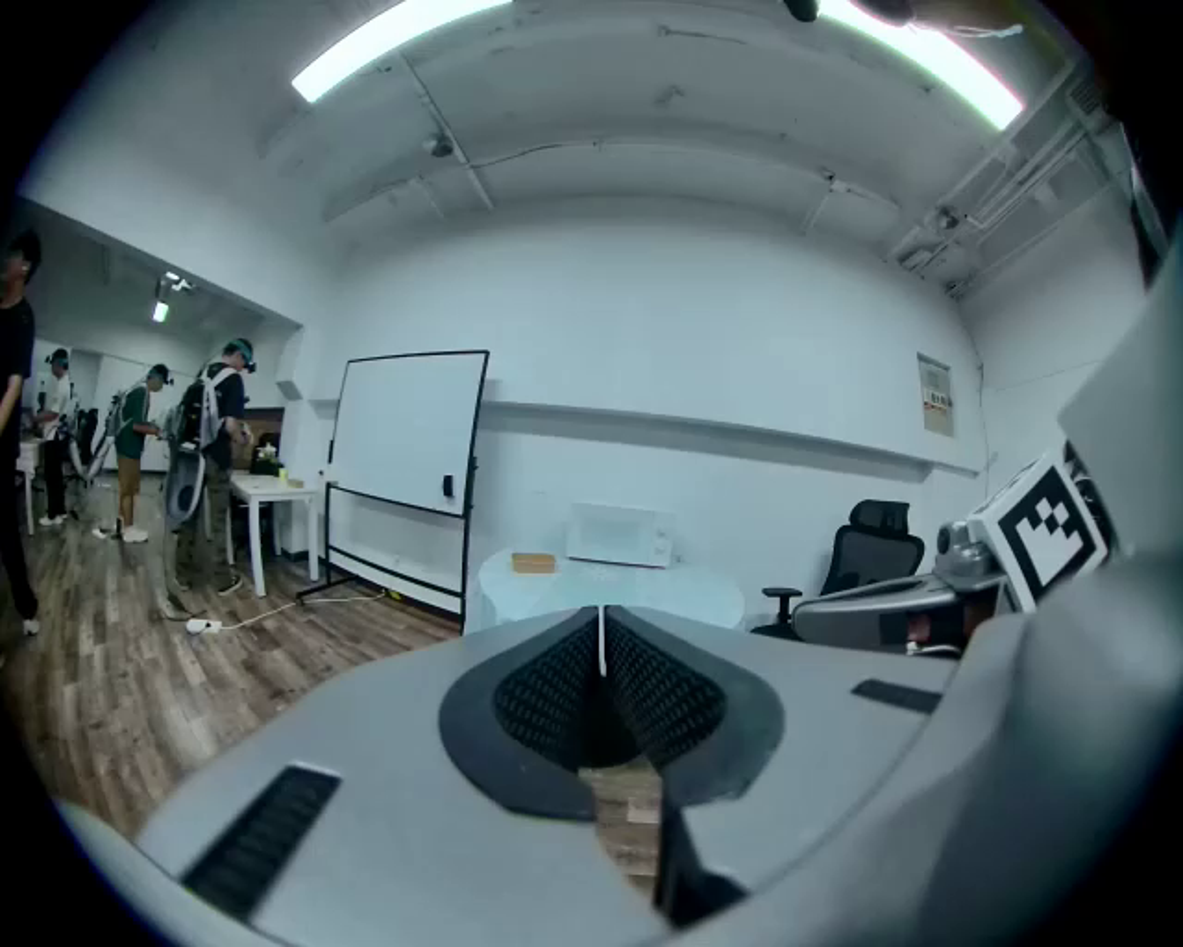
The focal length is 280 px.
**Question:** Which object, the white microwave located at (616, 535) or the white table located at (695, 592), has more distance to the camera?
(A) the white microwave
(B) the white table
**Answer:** A

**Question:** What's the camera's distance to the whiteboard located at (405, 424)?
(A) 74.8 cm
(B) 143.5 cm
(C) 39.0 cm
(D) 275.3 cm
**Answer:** B

